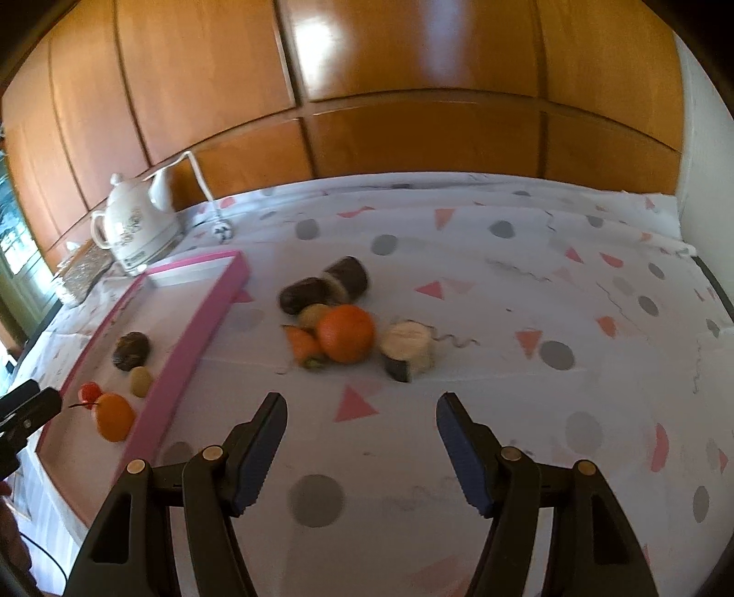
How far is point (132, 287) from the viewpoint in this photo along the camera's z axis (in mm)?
284

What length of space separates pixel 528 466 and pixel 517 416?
9.4 centimetres

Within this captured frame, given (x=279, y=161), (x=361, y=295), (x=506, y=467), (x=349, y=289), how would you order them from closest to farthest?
(x=506, y=467)
(x=349, y=289)
(x=361, y=295)
(x=279, y=161)

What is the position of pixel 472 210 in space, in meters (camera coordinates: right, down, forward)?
(0.124, -0.123, 0.283)

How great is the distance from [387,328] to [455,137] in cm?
33.8

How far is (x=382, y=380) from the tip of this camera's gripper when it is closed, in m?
0.053

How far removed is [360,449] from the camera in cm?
14.8

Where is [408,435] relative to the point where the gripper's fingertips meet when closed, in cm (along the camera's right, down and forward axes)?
(2.6, 2.9, 2.1)

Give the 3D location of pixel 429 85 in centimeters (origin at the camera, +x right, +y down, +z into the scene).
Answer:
(9.8, -34.0, 29.6)

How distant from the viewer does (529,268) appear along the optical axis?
238 mm

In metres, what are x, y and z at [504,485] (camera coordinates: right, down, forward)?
(0.040, 0.046, 0.062)

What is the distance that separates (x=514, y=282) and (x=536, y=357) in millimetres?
85

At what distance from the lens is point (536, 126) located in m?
0.297

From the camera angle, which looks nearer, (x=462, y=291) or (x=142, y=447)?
(x=142, y=447)

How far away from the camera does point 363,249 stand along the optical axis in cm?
29.6

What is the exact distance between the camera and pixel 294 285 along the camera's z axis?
23.1 centimetres

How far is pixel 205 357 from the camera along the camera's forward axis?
211mm

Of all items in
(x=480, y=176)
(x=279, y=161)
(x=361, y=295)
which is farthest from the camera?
(x=279, y=161)

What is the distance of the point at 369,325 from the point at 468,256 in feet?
0.473

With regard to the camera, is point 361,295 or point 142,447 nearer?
point 142,447

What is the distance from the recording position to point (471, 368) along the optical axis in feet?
0.580

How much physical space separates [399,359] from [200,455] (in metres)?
0.121

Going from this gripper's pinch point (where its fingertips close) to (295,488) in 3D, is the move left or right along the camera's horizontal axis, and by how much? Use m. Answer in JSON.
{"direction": "left", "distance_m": 0.038}

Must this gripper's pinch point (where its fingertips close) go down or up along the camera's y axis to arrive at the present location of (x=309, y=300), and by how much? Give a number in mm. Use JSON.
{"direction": "up", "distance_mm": 52}

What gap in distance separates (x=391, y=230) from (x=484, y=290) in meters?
0.128

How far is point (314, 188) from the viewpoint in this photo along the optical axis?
420mm

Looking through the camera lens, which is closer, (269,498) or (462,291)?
(269,498)
